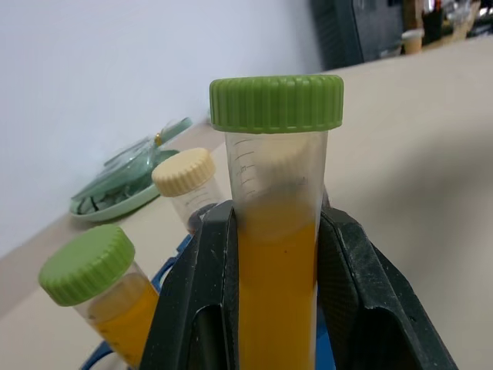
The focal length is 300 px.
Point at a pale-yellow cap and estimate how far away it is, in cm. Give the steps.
Location: (186, 171)
Edge pixels: (156, 186), (211, 158)
Span in pixels = sqrt((211 - 156)^2 + (186 - 158)^2) = 62 px
Physical span ≈ 3.3 cm
Depth = focal length * physical span / span in pixels = 300 * 3.3 / 62 = 16.0 cm
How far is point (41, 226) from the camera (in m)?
0.53
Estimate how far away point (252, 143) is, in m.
0.07
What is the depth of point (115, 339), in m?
0.12
